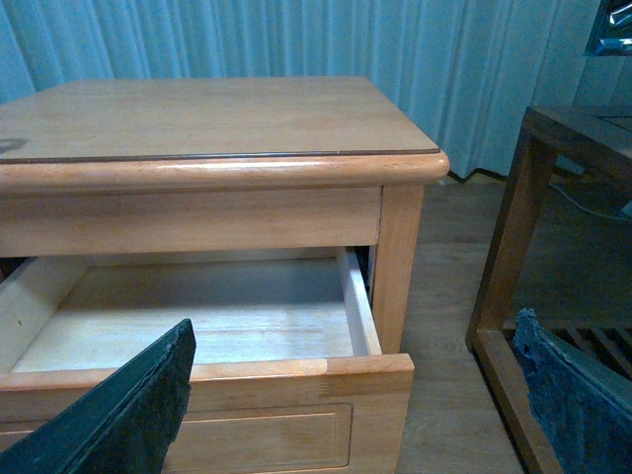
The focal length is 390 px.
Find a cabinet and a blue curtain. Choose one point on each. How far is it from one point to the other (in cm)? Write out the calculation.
Cabinet: at (395, 257), depth: about 37.7 cm
Blue curtain: at (297, 40), depth: about 128.5 cm
Offset across the image: about 68.9 cm
Depth offset = 128.5 - 37.7 = 90.8 cm
Distance = sqrt(offset across the image^2 + depth offset^2) = sqrt(68.9^2 + 90.8^2) = 114.0 cm
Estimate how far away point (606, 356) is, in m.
0.711
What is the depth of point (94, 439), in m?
0.064
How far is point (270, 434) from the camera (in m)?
0.275
